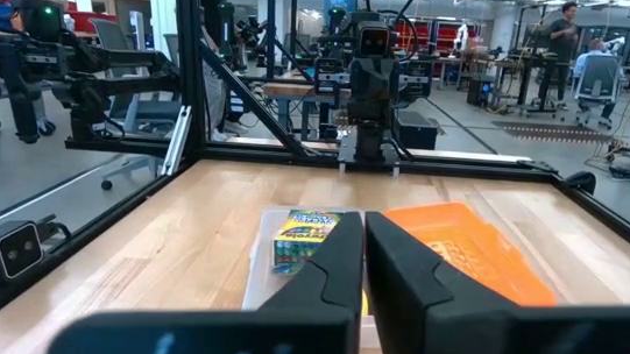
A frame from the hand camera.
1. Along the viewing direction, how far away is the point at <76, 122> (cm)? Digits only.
82.5
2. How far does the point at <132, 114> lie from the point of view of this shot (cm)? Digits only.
282.6
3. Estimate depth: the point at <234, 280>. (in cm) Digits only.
41.4
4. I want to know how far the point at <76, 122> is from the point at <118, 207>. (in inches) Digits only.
15.0
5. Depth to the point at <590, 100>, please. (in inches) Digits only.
160.6
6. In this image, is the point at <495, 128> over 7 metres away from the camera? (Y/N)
N
